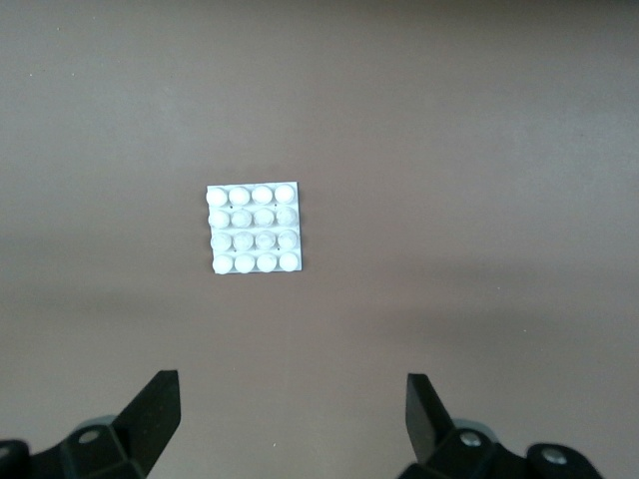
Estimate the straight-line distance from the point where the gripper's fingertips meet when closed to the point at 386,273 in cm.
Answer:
41.6

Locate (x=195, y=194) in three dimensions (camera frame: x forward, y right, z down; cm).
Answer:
(55.5, -18.2, -6.8)

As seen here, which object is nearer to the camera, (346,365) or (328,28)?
(328,28)

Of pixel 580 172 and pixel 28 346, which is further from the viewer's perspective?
pixel 28 346

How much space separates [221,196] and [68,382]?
396 millimetres

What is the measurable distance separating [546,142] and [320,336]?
0.42 meters

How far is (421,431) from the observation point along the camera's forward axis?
0.435 ft

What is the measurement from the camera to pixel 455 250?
558mm

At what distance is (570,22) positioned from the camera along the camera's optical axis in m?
0.51

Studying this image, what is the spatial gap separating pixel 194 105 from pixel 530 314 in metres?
0.57

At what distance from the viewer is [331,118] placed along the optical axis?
53.2 cm

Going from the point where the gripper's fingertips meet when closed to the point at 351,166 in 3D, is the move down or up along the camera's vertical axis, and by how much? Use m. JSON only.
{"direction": "up", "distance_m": 0.165}

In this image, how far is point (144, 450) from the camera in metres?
0.12

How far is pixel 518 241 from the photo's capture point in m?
0.55

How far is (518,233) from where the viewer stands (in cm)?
55.1

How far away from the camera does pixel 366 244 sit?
0.56m

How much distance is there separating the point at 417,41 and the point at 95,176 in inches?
19.24

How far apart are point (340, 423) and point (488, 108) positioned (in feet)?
1.70

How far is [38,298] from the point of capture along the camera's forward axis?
586 mm

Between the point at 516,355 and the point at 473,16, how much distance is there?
48.6cm

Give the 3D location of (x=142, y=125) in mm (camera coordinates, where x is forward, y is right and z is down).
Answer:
(540, -253, -163)

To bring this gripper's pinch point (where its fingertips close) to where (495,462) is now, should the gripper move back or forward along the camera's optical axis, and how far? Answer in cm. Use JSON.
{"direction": "back", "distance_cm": 6.1}

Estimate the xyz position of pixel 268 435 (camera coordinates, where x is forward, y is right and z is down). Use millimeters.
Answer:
(614, -86, 311)

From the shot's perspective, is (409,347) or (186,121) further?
(409,347)

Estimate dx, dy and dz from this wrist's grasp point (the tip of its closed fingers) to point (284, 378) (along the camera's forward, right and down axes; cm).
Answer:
(43.3, -4.8, 15.4)
